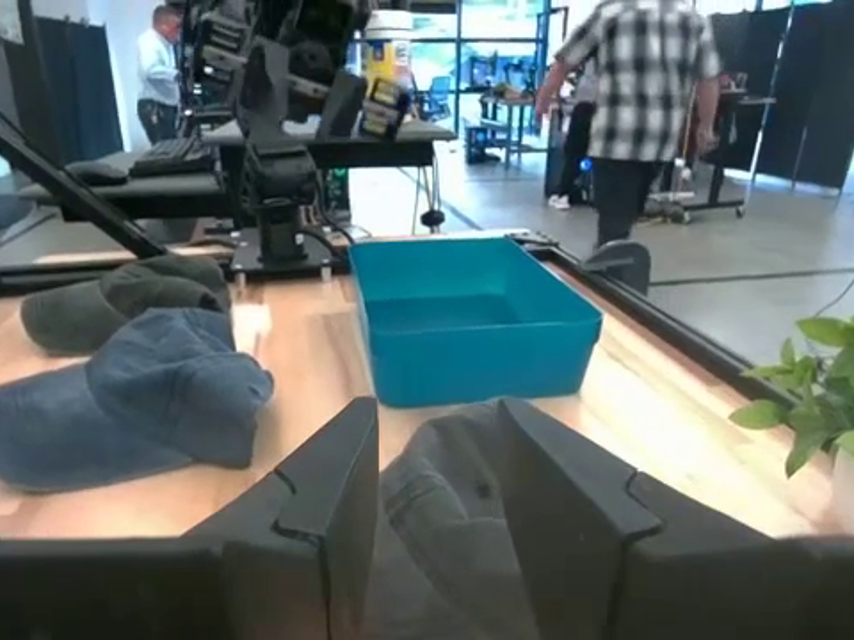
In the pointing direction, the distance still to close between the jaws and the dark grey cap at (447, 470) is 163 mm.
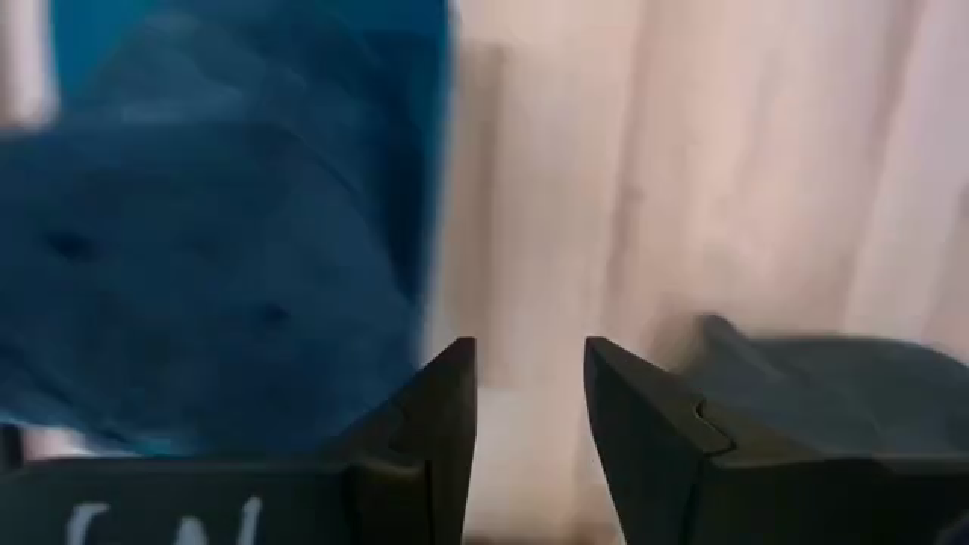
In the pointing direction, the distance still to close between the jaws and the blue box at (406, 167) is 148 mm.
